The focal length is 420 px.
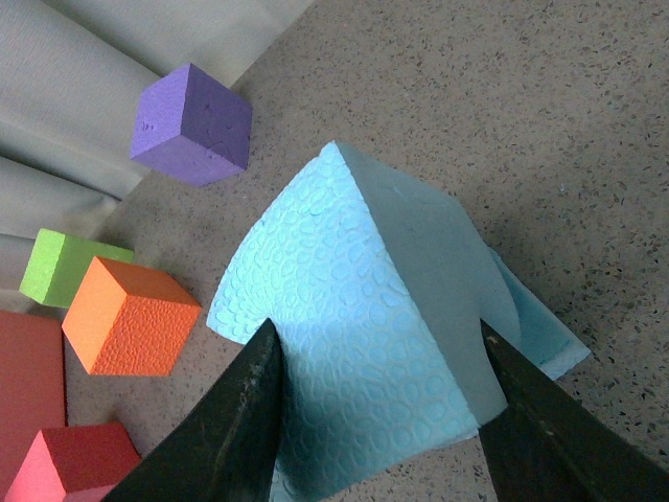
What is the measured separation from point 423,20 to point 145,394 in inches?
13.27

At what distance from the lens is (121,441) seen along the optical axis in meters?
0.314

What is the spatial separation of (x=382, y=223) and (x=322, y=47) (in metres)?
0.281

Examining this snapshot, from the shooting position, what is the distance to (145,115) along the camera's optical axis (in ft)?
1.008

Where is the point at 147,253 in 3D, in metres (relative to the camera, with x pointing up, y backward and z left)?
(0.004, -0.377, 0.169)

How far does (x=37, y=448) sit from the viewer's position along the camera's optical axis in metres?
0.278

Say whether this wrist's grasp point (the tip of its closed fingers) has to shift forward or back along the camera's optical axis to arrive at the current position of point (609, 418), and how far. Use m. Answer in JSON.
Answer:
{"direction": "forward", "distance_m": 0.060}

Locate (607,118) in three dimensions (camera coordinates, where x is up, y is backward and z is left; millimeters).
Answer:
(64, -190, -126)

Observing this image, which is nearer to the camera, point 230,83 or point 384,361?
point 384,361

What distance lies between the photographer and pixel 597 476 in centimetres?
5.8

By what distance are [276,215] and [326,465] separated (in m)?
0.055

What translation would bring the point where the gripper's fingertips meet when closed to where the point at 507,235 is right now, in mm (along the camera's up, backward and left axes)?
(29, -100, -74)

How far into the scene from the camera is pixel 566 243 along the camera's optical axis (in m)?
0.186

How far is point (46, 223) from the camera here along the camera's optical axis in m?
0.412

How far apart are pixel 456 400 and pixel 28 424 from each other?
0.419 m

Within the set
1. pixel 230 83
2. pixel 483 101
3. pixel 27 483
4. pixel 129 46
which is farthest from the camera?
pixel 230 83

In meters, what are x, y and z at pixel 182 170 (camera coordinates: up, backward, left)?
(0.068, -0.326, 0.119)

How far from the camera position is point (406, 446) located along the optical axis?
0.069 m

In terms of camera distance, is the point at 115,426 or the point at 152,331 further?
the point at 115,426

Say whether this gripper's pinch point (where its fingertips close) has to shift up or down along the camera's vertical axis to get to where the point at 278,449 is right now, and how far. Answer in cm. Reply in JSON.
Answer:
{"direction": "down", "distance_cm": 2.2}

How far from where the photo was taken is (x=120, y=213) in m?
0.422

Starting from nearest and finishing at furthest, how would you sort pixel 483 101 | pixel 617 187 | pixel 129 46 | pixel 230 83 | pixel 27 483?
1. pixel 617 187
2. pixel 483 101
3. pixel 27 483
4. pixel 129 46
5. pixel 230 83

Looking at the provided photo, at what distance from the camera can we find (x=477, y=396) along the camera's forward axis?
69 mm

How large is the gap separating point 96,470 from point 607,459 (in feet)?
1.035

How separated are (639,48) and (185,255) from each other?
31.9cm

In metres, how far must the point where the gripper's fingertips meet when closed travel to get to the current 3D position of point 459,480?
0.126
